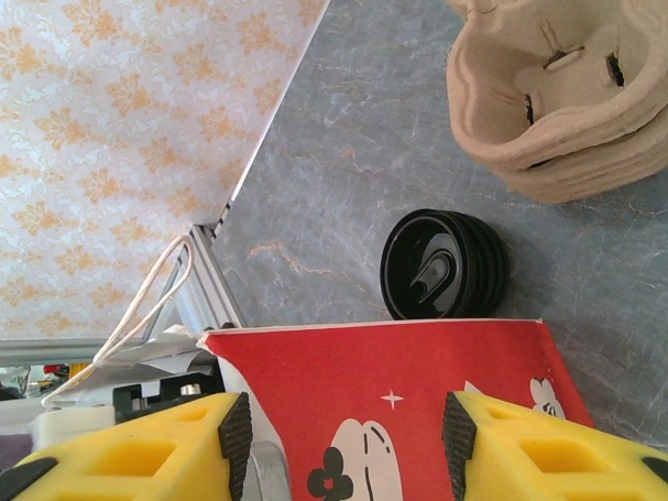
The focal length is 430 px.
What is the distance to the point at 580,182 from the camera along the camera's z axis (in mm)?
223

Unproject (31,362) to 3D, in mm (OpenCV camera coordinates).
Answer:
(-516, 192, 740)

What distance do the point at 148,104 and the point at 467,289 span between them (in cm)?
51.1

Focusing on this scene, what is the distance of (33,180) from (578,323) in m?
0.65

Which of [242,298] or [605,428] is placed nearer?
[605,428]

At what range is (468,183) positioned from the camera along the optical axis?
0.36m

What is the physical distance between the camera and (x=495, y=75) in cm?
24.5

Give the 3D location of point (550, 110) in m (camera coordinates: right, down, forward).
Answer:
(0.122, -0.079, 0.238)

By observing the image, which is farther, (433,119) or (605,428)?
(433,119)

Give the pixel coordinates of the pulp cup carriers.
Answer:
(560, 99)

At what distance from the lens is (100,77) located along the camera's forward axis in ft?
1.77

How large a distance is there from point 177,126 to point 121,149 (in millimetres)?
84

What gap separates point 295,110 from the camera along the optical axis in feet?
1.83

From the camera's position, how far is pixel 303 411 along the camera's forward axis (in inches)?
5.88

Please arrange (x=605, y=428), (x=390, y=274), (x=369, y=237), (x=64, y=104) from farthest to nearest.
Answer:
(x=64, y=104), (x=369, y=237), (x=390, y=274), (x=605, y=428)

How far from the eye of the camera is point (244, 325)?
23.24 inches

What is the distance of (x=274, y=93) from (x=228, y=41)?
0.339 feet

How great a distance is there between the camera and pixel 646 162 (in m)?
0.20
